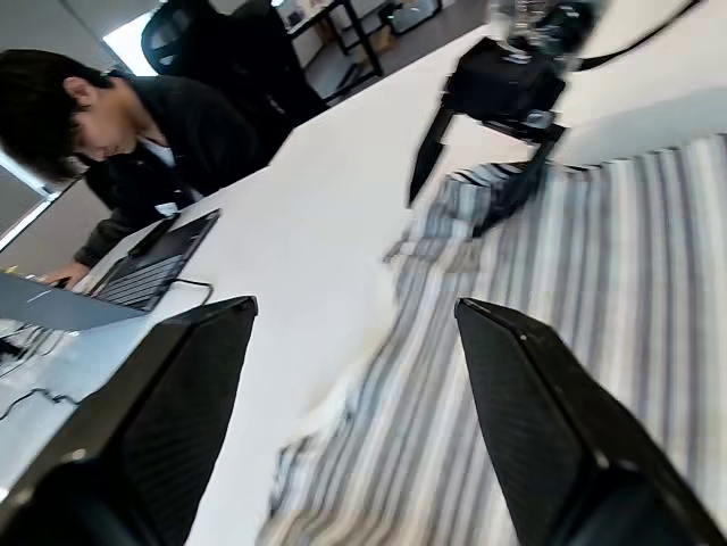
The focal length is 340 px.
Estimate the real-world distance between point (518, 110) and the striped cloth at (568, 308).
14.3 centimetres
In this image, which is closer: the striped cloth at (568, 308) or point (518, 110)?
The striped cloth at (568, 308)
How far does the camera sit from point (677, 146)?
23.7 centimetres
Compute the norm of the vector from point (535, 243) to point (409, 297).
10.0 centimetres
